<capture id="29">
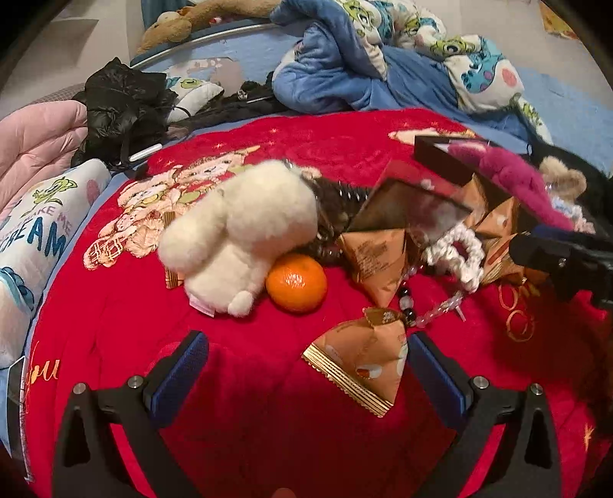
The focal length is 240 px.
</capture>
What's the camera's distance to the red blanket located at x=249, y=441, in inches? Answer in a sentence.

The red blanket located at x=249, y=441 sits about 3.7 inches away.

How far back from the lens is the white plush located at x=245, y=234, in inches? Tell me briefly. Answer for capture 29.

Close to 4.6 inches.

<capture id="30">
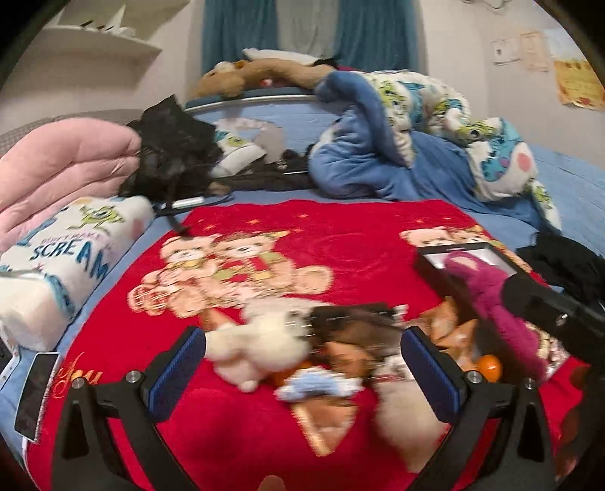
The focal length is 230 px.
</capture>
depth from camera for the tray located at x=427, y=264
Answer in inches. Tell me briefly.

Looks like 13.6 inches.

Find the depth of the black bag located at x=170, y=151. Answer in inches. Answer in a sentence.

It's about 29.6 inches away.

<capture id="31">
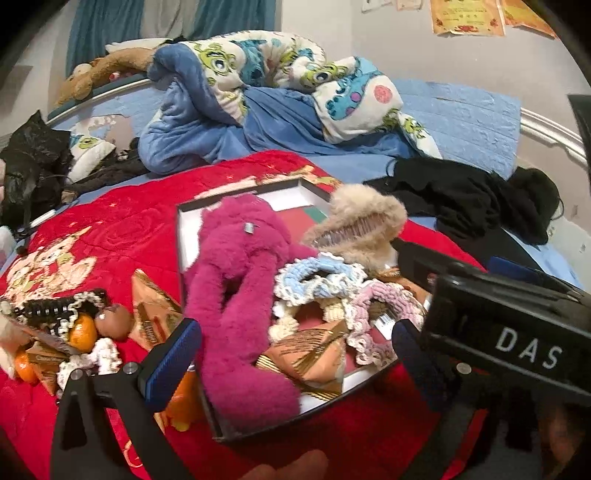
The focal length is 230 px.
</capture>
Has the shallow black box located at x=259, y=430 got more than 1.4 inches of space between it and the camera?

yes

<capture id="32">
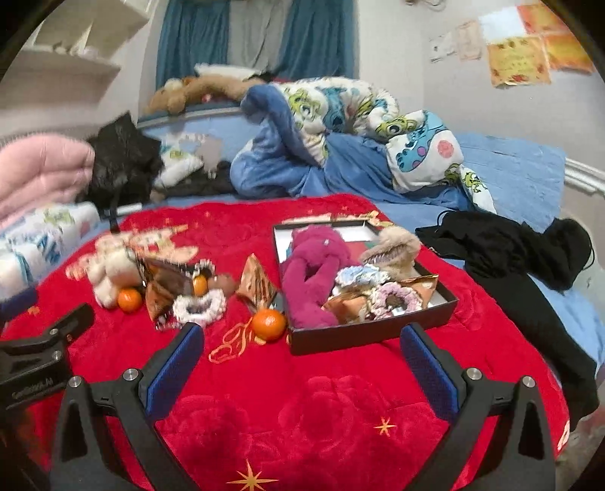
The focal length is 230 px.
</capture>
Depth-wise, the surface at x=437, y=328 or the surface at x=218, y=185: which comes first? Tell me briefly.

The surface at x=437, y=328, it seems.

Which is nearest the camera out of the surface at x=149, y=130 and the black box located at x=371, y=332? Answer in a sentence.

The black box located at x=371, y=332 is closest.

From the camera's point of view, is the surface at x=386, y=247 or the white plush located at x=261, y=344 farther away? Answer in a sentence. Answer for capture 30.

The surface at x=386, y=247 is deeper.

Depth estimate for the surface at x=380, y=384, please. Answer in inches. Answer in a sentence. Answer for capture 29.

The surface at x=380, y=384 sits about 4.1 inches away.

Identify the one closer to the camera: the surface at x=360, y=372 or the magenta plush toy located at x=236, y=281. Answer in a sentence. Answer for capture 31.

The surface at x=360, y=372 is closest.

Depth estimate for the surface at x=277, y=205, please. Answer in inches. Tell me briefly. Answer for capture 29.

About 4.4 inches.

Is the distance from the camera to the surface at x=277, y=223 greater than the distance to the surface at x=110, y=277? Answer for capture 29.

no

